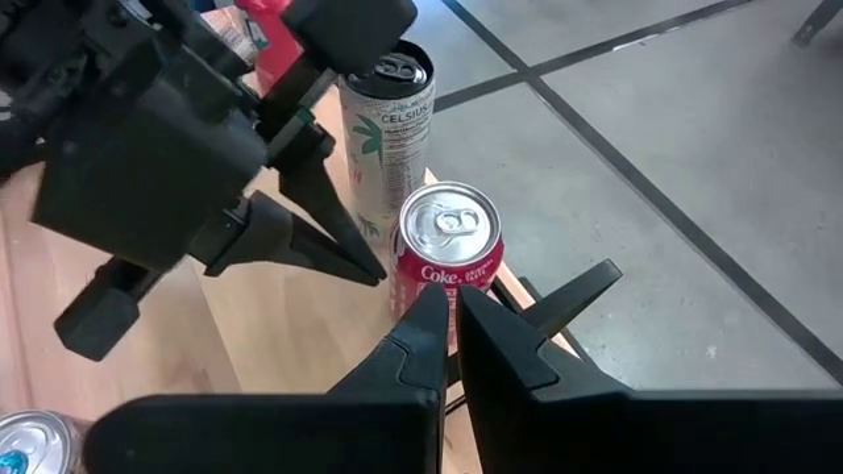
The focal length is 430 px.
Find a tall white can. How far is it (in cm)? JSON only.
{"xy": [386, 119], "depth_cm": 23.8}
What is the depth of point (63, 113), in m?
0.130
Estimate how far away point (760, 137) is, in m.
1.679
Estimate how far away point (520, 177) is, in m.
1.533
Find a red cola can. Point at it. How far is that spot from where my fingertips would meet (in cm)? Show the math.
Where the fingertips would meet: at (459, 305), depth ≈ 10.9 cm
Red cola can: at (449, 263), depth ≈ 21.5 cm
Ahead = object depth − fingertip depth = 21.5 − 10.9 = 10.6 cm
Right of the fingertips ≈ 0.5 cm
Down from the fingertips ≈ -0.3 cm
Distance = √(ahead² + right² + down²) = √(10.6² + 0.5² + (-0.3)²) = 10.6 cm
